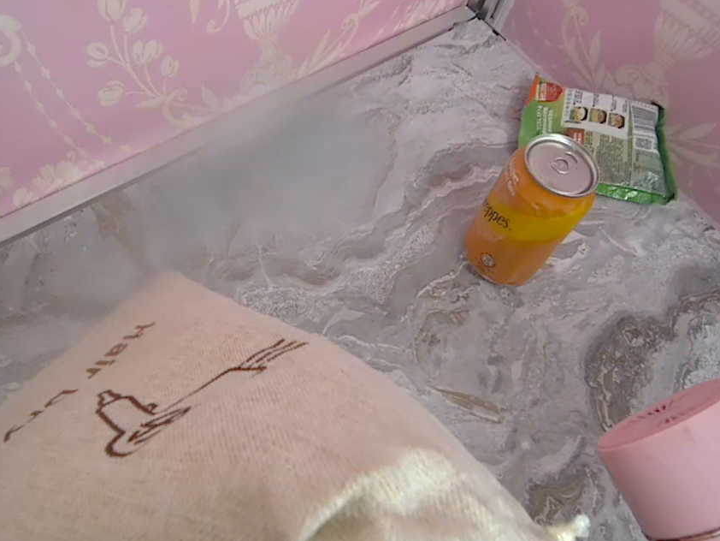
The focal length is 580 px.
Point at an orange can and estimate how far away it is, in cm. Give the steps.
Position in the image: (539, 199)
Opposite edges: (478, 271), (580, 146)
Apparent size = √((580 - 478)² + (271 - 146)²) = 161 px
Actual size ≈ 11.7 cm
Depth = focal length × actual size / apparent size = 580 × 11.7 / 161 = 42.1 cm
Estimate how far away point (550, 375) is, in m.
0.456
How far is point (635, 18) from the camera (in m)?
0.597
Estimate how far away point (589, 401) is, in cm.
44.8
